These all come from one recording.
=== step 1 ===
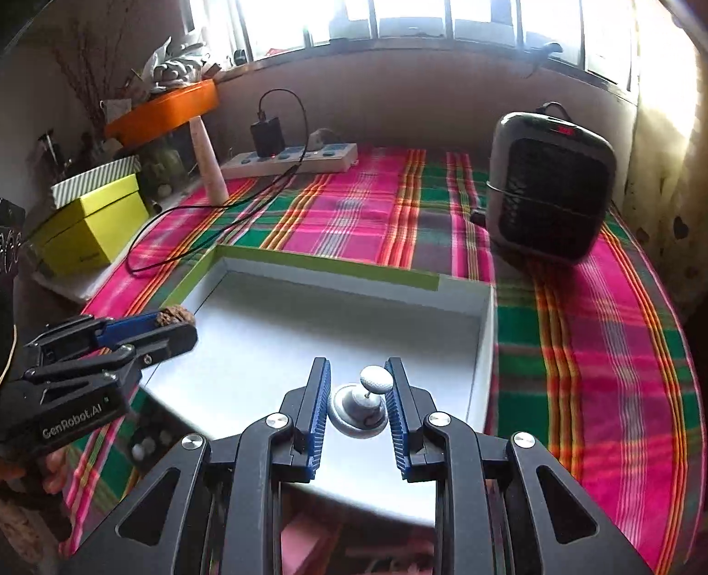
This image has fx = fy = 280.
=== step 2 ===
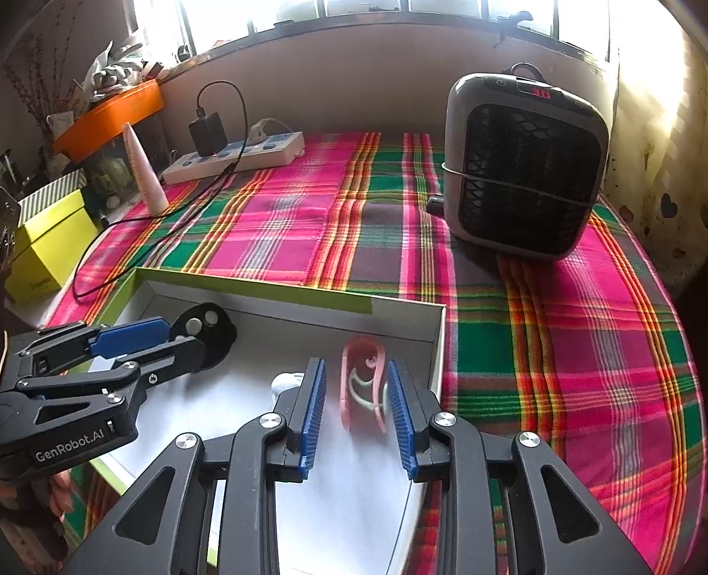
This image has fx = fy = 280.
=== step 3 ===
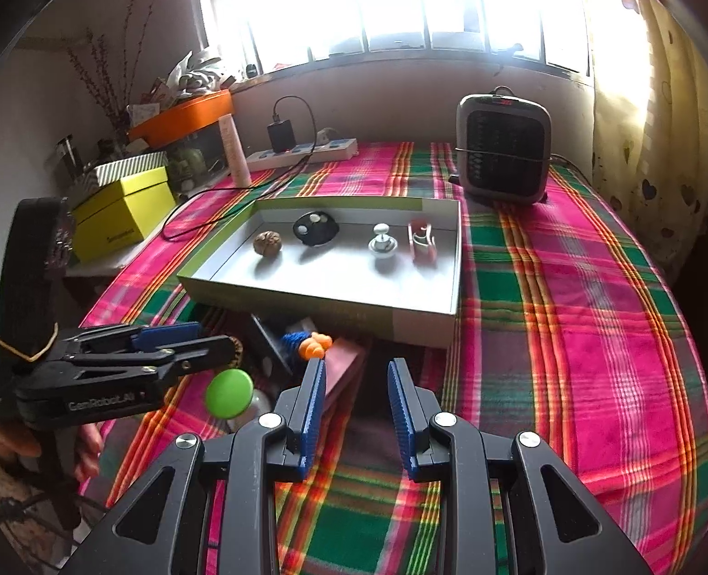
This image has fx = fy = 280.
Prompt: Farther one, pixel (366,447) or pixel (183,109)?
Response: pixel (183,109)

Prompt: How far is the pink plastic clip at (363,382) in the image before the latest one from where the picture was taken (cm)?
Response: 13.3

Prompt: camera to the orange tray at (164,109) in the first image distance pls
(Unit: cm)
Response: 35.7

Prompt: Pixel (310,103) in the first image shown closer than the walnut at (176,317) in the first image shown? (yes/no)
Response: no

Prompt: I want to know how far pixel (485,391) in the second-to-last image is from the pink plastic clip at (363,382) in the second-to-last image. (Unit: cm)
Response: 6.8

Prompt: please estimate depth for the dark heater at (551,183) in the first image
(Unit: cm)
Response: 17.6

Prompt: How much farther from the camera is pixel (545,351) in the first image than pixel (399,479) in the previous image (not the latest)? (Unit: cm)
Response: 5.8

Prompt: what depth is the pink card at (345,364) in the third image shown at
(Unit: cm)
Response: 15.8

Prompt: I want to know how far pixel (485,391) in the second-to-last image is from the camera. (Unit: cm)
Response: 13.5

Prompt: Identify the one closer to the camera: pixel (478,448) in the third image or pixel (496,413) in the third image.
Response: pixel (478,448) in the third image

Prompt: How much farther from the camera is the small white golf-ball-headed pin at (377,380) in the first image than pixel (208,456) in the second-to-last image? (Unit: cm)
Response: 3.3

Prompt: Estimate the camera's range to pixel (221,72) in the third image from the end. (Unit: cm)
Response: 43.8

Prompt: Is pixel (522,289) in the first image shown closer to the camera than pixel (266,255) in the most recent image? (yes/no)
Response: yes

